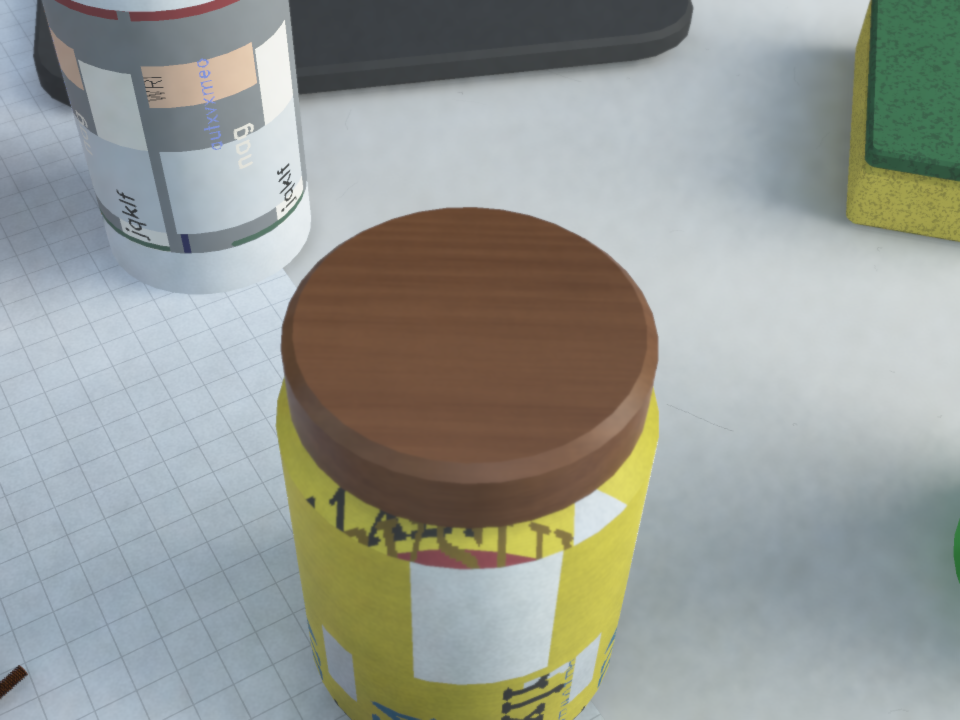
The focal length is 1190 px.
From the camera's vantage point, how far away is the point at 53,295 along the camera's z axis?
1.039 ft

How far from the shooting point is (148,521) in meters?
0.269

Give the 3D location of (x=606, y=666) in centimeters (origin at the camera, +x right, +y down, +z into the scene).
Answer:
(2.5, 6.1, 23.7)

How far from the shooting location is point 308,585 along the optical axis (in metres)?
0.210

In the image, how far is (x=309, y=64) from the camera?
0.375 m

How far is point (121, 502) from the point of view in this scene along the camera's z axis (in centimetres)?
27.2

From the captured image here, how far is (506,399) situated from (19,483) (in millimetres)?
153

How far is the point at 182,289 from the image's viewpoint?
0.317 m

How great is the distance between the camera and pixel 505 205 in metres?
0.350

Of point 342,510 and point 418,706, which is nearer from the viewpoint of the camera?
point 342,510

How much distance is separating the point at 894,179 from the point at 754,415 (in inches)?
3.41

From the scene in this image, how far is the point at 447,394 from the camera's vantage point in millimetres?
173

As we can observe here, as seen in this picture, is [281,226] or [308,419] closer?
[308,419]

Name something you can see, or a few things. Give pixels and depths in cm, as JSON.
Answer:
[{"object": "jar", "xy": [466, 463], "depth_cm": 16.4}]

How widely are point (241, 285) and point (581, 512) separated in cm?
16.6

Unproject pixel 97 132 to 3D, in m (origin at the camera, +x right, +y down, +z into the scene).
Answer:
(-0.092, -0.055, 0.286)

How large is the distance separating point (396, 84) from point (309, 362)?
227 millimetres

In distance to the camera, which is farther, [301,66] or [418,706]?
[301,66]
